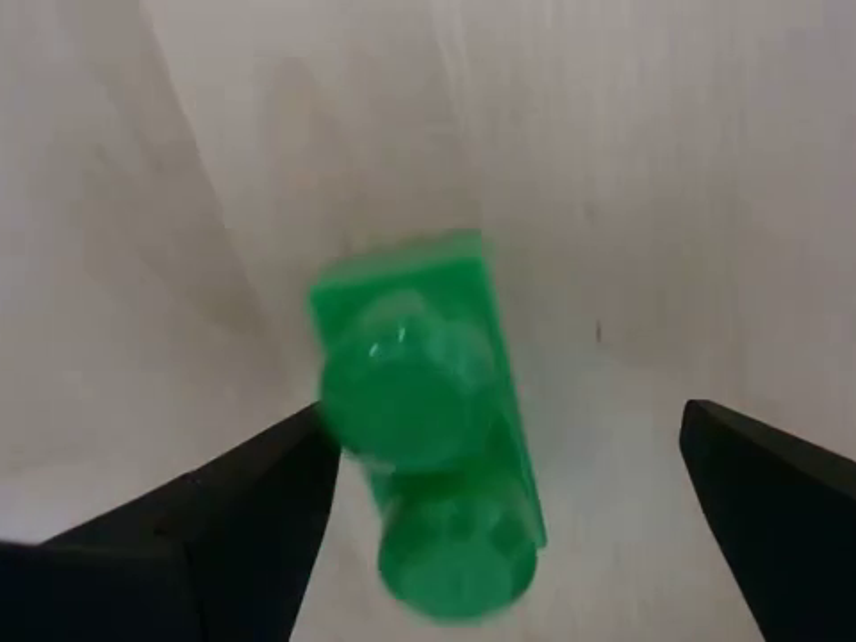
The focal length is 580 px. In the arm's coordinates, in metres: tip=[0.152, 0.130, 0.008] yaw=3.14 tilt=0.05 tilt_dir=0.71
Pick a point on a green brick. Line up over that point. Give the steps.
Green brick: at (416, 453)
Spot straight below the gripper: (510, 420)
Gap right in the image ~ -0.015 m
Gap up in the image ~ 0.008 m (measured parallel to the ground, though from here the point appears below the landing spot)
Image right, in the arm's axes = (cos(yaw), sin(yaw)) = (cos(3.14), sin(3.14)) = (-1.000, 0.002)
Image up, in the arm's axes = (-sin(yaw), cos(yaw)) = (-0.002, -1.000)
Move = gap right * image right + gap up * image up = -0.015 * (-1.000, 0.002) + 0.008 * (-0.002, -1.000) = (0.015, -0.008) m
Goal = tip + move = (0.152, 0.130) + (0.015, -0.008) = (0.167, 0.122) m
Length of the move = sqrt(0.015**2 + (-0.008)**2) = 0.017 m
Lined up already (within 0.02 m)? 0.017 < 0.02, so yes
